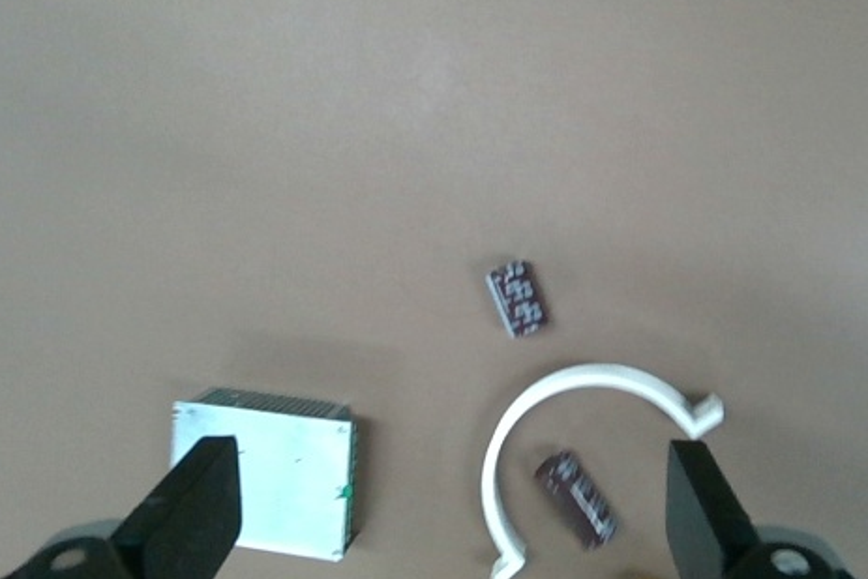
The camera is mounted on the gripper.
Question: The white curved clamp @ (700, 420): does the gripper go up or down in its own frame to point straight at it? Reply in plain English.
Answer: In the end effector's frame, the vertical direction toward the white curved clamp @ (700, 420) is down.

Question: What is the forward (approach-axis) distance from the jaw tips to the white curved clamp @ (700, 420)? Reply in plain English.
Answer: Along the gripper's pointing direction, the white curved clamp @ (700, 420) lies ahead of the fingertips by 0.312 m.

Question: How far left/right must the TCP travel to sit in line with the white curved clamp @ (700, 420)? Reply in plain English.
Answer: Measured sideways from the fingers, the position of the white curved clamp @ (700, 420) is 0.144 m to the right.

